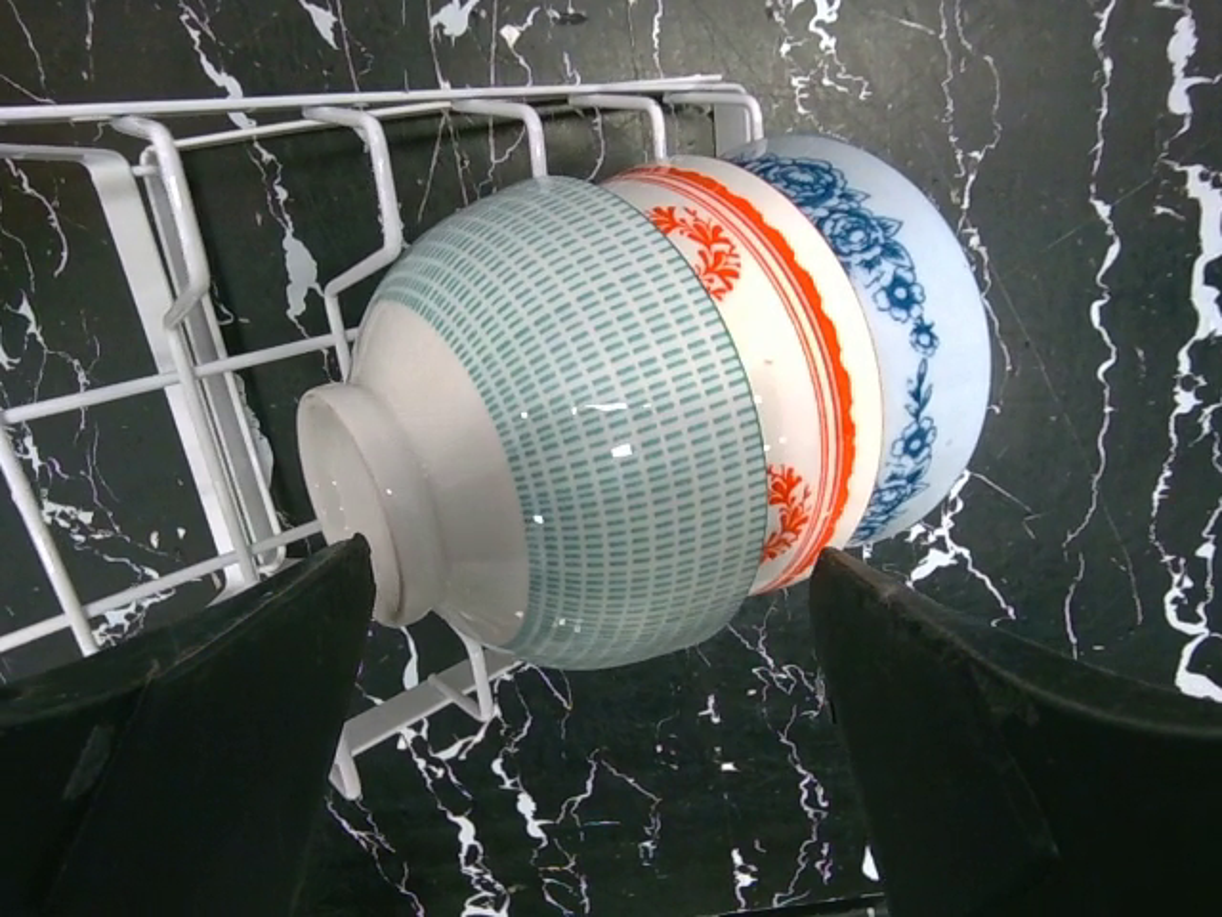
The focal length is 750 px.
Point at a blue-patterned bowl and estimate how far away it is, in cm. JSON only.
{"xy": [898, 249], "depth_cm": 16.2}
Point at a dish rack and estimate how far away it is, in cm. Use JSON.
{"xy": [142, 195], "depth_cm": 23.7}
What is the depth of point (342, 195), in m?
0.253
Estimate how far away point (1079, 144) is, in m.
0.247
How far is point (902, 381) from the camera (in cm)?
16.1
